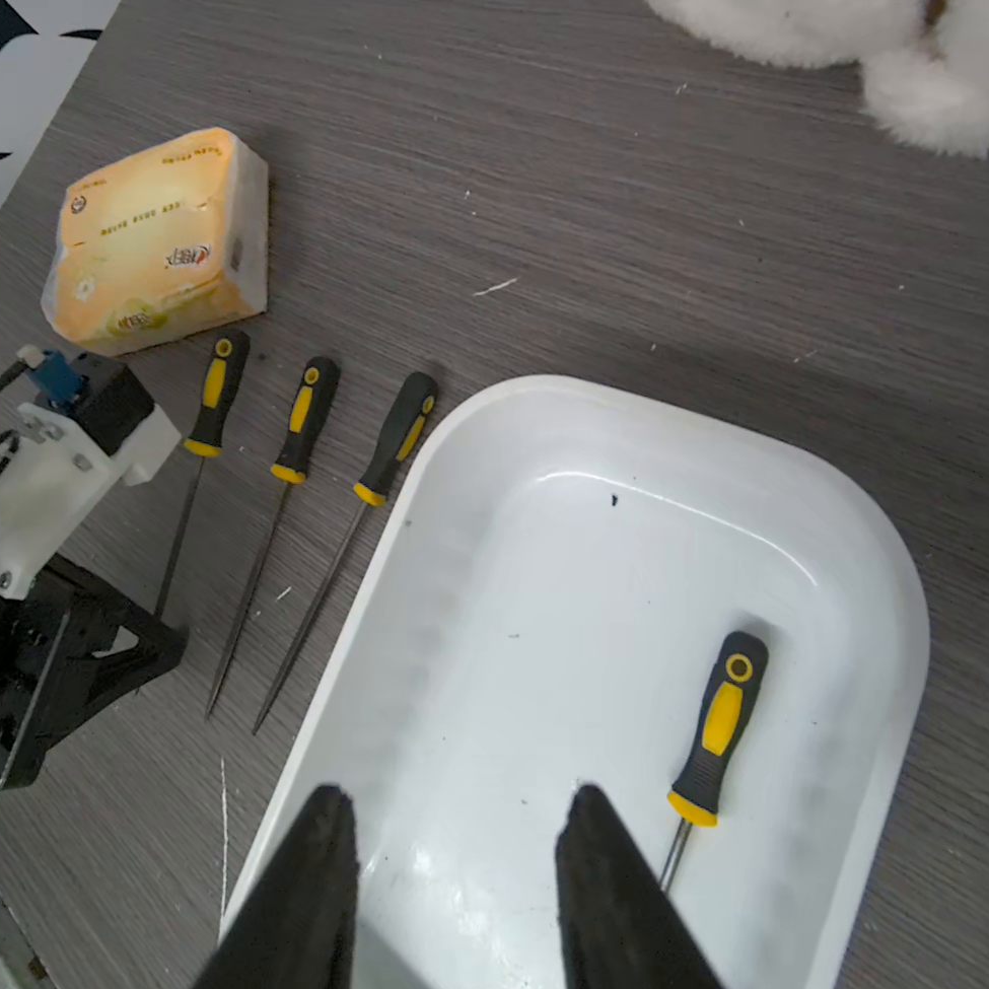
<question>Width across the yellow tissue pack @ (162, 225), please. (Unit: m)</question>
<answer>0.140 m.</answer>
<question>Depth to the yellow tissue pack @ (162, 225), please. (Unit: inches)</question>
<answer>15.3 in.</answer>
